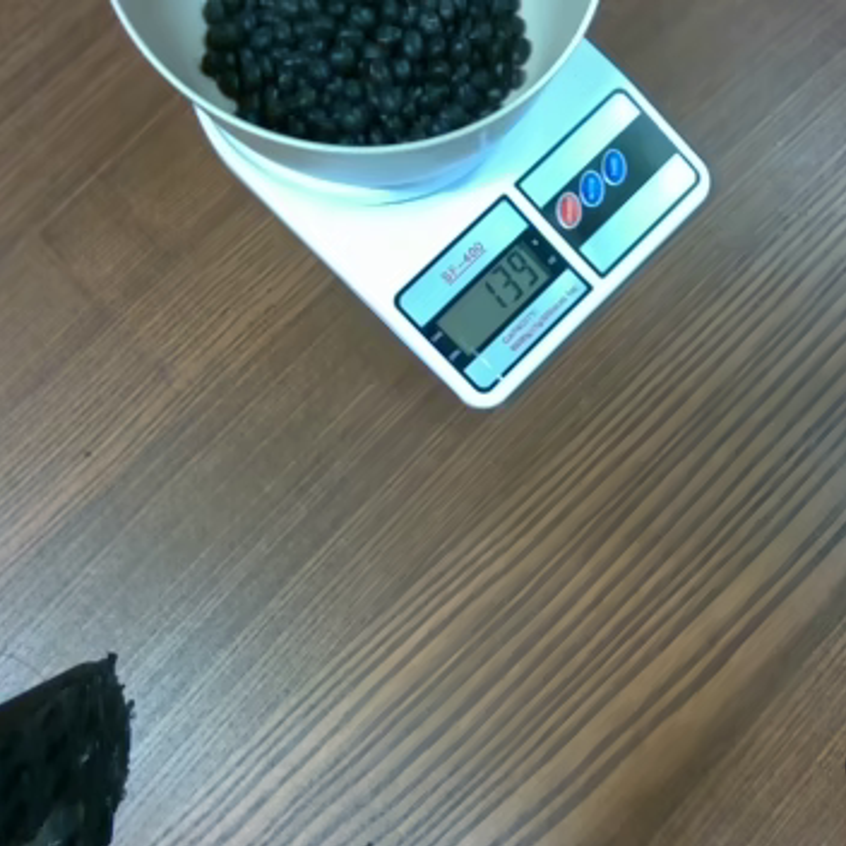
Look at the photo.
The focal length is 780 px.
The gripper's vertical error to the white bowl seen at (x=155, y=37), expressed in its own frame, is 7.8 centimeters up.
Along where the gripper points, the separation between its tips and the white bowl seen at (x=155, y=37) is 21.5 centimeters.
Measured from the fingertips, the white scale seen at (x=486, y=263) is 25.5 centimeters away.
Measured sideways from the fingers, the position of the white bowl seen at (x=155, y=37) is 11.6 centimeters to the left.
